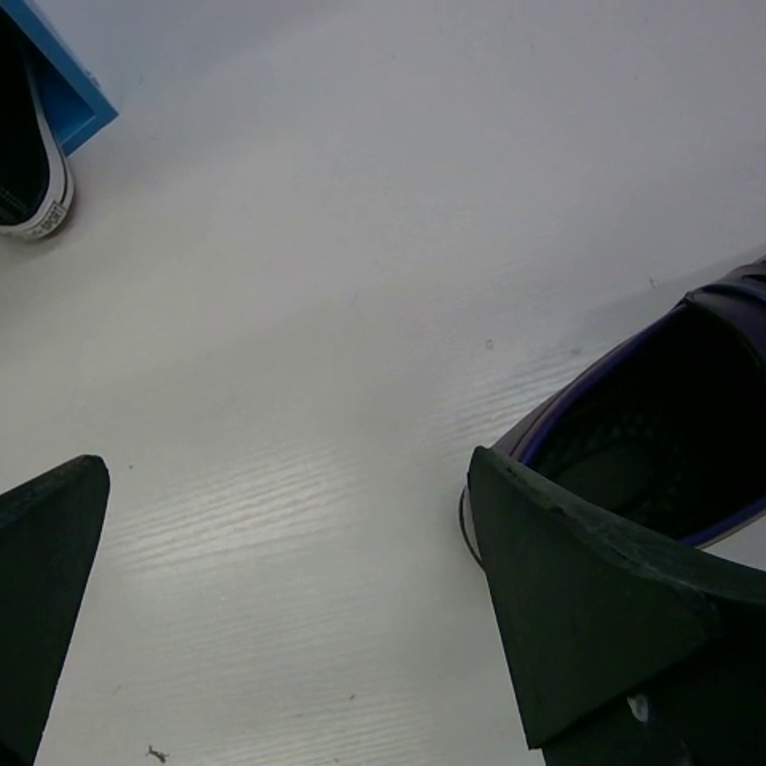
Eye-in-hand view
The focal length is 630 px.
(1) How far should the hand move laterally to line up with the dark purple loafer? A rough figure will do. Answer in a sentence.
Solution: The left-right offset of the dark purple loafer with respect to the end effector is 0.18 metres right.
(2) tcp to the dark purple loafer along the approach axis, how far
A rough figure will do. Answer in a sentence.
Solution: To be level with the dark purple loafer, the gripper must still advance 0.09 metres.
